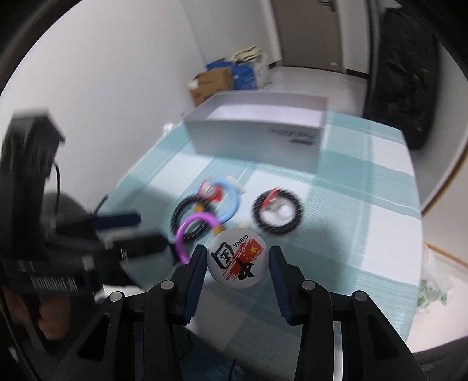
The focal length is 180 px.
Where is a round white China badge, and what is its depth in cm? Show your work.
Pixel: (237, 256)
Opposite edges: (237, 228), (237, 289)
Size in the image = 289 - 228 = 61 px
Real size: about 4.1 cm
Distance = focal length * real size / size in the image = 180 * 4.1 / 61 = 12.1 cm
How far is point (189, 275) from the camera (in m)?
0.085
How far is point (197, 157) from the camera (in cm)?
26.3
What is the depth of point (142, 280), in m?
0.158
